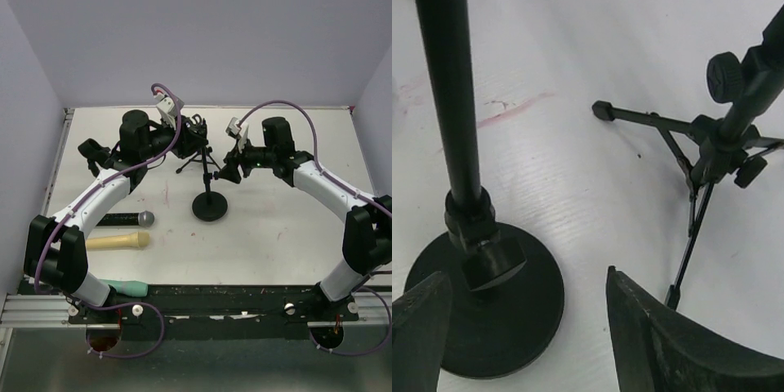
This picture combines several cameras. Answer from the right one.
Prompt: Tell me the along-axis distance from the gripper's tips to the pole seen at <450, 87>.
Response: Around 0.019 meters to go.

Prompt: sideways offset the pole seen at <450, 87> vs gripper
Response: I'd say 0.019 meters to the left.

